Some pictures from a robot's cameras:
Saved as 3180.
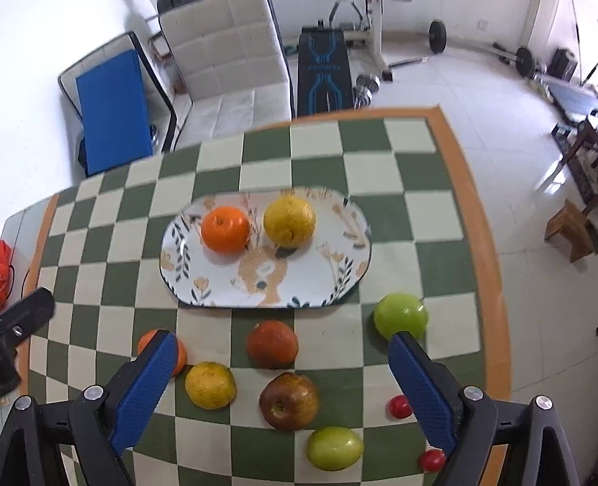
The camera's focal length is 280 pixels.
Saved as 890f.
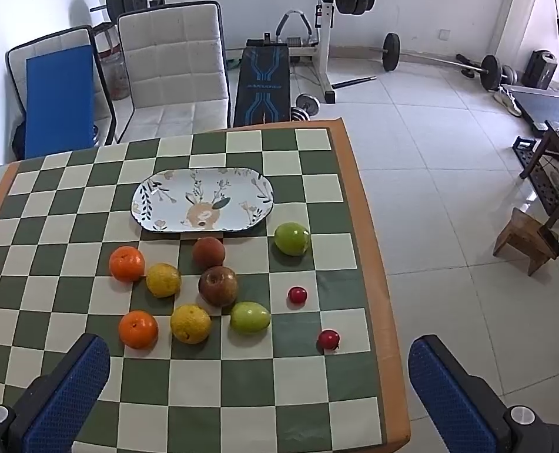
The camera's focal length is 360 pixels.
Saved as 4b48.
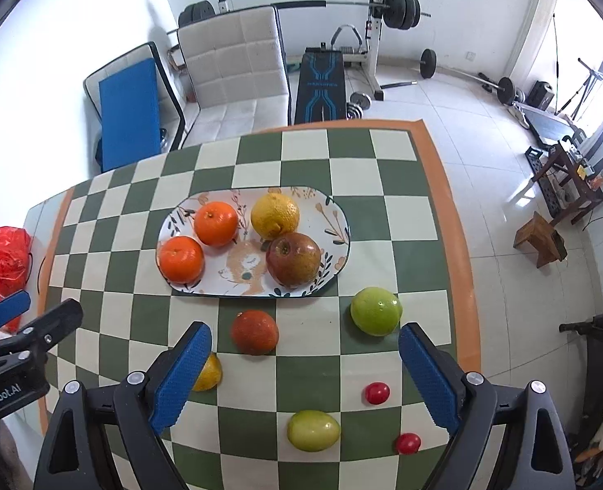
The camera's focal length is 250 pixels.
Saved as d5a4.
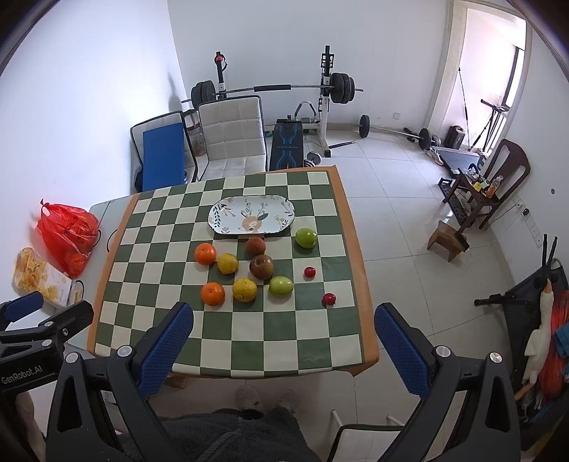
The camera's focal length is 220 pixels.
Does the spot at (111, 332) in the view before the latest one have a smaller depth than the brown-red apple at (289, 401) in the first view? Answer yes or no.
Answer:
no
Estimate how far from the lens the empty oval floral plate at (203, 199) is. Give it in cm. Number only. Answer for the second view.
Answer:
68
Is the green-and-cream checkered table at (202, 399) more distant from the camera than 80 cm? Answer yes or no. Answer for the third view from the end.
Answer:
no
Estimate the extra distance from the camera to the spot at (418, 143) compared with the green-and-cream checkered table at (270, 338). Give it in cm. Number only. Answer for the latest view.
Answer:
179
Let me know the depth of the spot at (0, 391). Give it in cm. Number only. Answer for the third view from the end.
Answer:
44
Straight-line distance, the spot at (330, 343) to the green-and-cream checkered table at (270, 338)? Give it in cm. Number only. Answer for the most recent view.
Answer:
14
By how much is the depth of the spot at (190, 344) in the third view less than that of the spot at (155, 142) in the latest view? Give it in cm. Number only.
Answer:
100
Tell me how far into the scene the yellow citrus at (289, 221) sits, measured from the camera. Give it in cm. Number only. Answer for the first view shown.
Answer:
31
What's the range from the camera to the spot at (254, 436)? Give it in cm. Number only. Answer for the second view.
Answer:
45
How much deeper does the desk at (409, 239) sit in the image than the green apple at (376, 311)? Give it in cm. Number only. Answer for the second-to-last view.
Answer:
7
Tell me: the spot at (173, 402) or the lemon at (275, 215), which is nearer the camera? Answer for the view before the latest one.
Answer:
spot at (173, 402)
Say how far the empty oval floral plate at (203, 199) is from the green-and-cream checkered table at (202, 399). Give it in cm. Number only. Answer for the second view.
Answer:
37
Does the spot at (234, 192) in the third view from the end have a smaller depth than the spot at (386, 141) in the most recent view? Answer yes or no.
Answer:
yes
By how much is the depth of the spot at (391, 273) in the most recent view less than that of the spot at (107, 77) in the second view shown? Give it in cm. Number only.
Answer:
73
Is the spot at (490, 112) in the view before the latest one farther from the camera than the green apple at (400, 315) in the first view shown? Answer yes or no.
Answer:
yes
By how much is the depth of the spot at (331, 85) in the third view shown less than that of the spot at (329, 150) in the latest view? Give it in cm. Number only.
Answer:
71
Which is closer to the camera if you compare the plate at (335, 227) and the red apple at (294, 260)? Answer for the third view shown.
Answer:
red apple
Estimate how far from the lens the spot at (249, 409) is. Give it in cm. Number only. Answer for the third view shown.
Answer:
26
